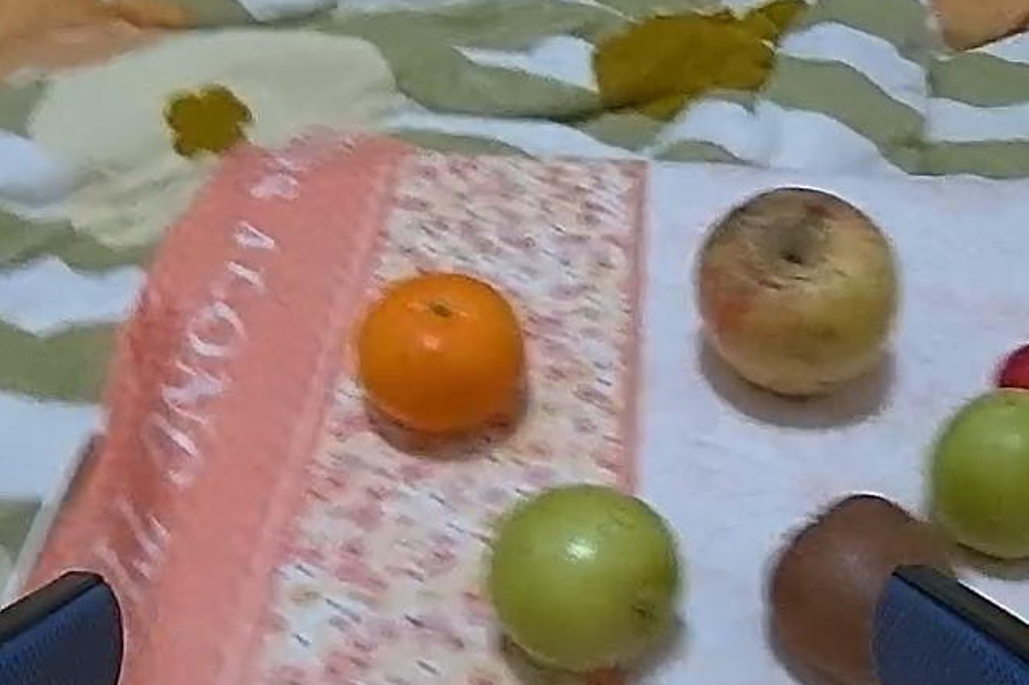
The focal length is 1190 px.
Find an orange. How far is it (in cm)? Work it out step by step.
Location: (436, 348)
Opposite edges: (355, 355), (524, 355)
Size in pixels = 524 - 355 = 169 px
Actual size ≈ 5.6 cm
Depth = focal length · actual size / size in pixels = 1190 · 5.6 / 169 = 39.4 cm
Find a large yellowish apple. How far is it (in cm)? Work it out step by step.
Location: (797, 277)
Opposite edges: (797, 187), (797, 396)
Size in pixels = 396 - 187 = 209 px
Actual size ≈ 7.2 cm
Depth = focal length · actual size / size in pixels = 1190 · 7.2 / 209 = 41.0 cm
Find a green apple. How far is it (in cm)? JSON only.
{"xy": [1007, 464], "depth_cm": 33.7}
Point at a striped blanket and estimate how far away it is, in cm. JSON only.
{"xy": [22, 13], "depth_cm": 96.8}
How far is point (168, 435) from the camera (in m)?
0.40
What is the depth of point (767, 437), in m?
0.40
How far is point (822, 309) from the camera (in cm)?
37.8
